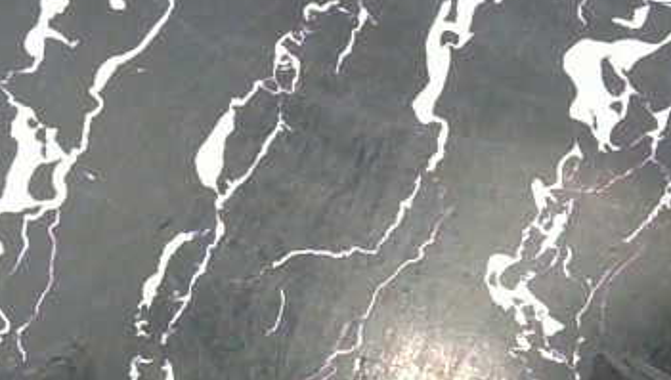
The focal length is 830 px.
How far are the point at (x=226, y=224) and the point at (x=184, y=209) from each other? Use mm. -> I get 14 mm.
From the viewpoint of this shot, is the point at (x=113, y=105) under 100 mm away? True or false? -> False.
How far apart, point to point, are the point at (x=423, y=348) and the point at (x=194, y=302)? Use mm. -> Best guess: 72 mm.
Estimate the camera's range to the point at (x=239, y=92). Use mm. -> Roughly 275 mm from the viewpoint.
